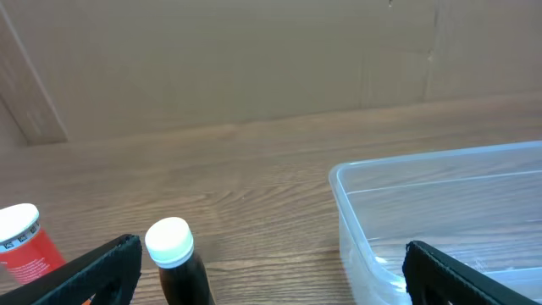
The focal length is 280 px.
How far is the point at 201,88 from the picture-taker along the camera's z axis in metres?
0.57

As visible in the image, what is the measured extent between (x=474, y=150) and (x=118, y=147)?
1.954ft

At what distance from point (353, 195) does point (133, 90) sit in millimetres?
494

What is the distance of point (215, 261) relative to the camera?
0.30m

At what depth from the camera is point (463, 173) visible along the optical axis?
0.869ft

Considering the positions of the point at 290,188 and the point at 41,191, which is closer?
the point at 290,188

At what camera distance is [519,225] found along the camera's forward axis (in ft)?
0.98

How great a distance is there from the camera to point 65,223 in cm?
37.4

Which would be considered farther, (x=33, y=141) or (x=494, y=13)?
(x=33, y=141)

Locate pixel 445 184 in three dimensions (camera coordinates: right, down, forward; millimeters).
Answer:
(172, 31, 271)

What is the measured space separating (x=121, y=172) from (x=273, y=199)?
286 millimetres

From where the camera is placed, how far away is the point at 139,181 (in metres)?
0.45

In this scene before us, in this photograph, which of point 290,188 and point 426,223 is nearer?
point 426,223

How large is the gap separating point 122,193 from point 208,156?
0.493 ft

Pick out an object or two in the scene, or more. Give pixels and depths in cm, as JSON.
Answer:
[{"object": "brown cardboard wall", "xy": [253, 58], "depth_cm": 55.0}]

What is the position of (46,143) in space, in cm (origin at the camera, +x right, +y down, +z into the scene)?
(-49.9, -2.1, 60.1)

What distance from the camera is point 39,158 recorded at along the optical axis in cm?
55.7

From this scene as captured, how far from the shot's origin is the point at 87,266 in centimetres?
7.0
